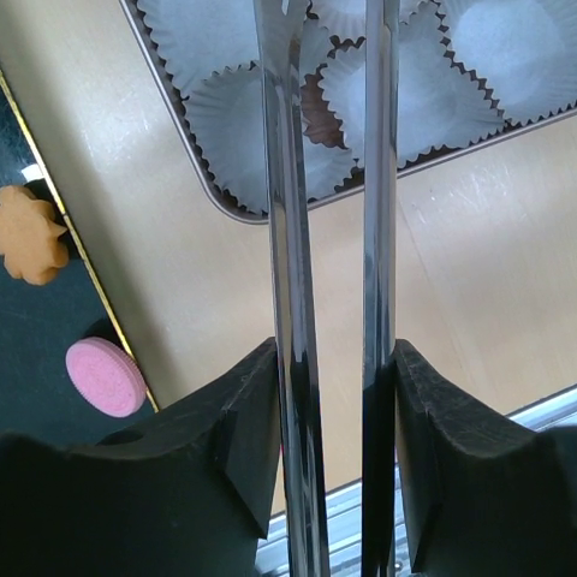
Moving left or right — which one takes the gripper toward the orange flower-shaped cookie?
Left.
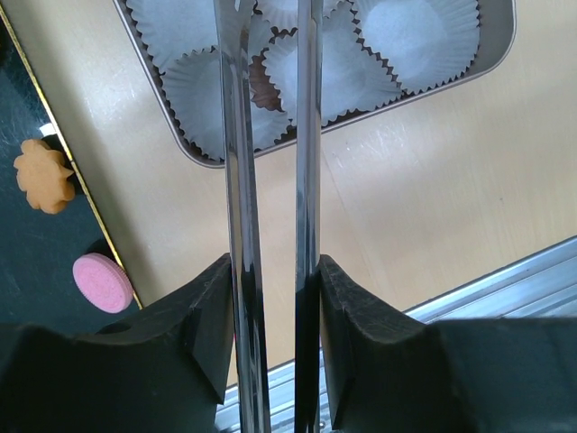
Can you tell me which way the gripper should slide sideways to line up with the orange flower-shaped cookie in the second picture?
Left.
